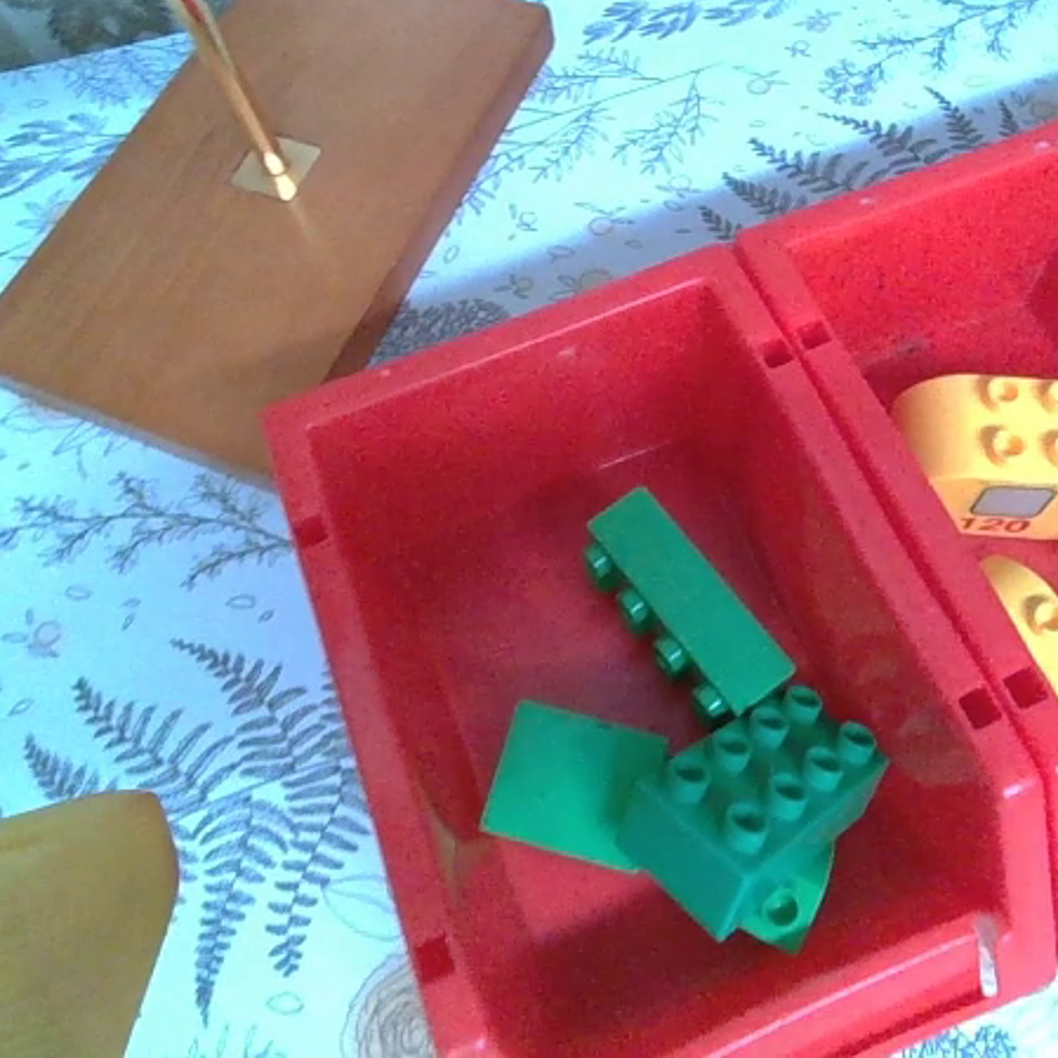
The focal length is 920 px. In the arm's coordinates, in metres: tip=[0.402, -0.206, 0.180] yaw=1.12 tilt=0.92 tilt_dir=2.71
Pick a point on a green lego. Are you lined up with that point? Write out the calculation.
Green lego: at (679, 599)
Where the gripper would land if lowered straight down: (638, 903)
Gap right in the picture ≈ 0.012 m
Gap up in the picture ≈ 0.070 m
Picture right, in the arm's axes = (cos(yaw), sin(yaw)) = (cos(1.12), sin(1.12)) = (0.436, 0.900)
Picture up, in the arm's axes = (-sin(yaw), cos(yaw)) = (-0.900, 0.436)
Move = gap right × picture right + gap up × picture up = 0.012 × (0.436, 0.900) + 0.070 × (-0.900, 0.436) = (-0.058, 0.041) m
Goal = tip + move = (0.402, -0.206) + (-0.058, 0.041) = (0.344, -0.165) m
Length of the move = √((-0.058)² + 0.041²) = 0.071 m
Lined up (within 0.02 m)? 0.071 ≥ 0.02, so no
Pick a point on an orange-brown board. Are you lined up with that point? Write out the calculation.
Orange-brown board: at (182, 302)
Where the gripper would land if lowered straight down: (638, 903)
Gap right in the picture ≈ -0.147 m
Gap up in the picture ≈ 0.181 m
Picture right, in the arm's axes = (cos(yaw), sin(yaw)) = (cos(1.12), sin(1.12)) = (0.436, 0.900)
Picture up, in the arm's axes = (-sin(yaw), cos(yaw)) = (-0.900, 0.436)
Move = gap right × picture right + gap up × picture up = -0.147 × (0.436, 0.900) + 0.181 × (-0.900, 0.436) = (-0.227, -0.053) m
Goal = tip + move = (0.402, -0.206) + (-0.227, -0.053) = (0.175, -0.259) m
Length of the move = √((-0.227)² + (-0.053)²) = 0.233 m
Lined up (within 0.02 m)? 0.233 ≥ 0.02, so no
